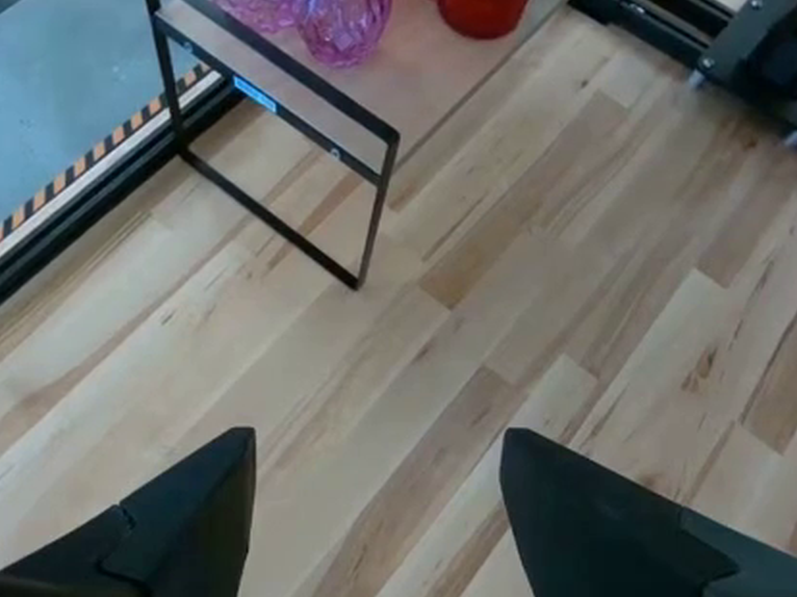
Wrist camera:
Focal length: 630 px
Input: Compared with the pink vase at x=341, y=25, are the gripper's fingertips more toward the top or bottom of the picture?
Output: bottom
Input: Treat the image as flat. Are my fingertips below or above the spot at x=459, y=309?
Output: below
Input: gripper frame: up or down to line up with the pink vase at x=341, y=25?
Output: up
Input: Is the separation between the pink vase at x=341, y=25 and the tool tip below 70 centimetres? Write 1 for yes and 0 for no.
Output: 1
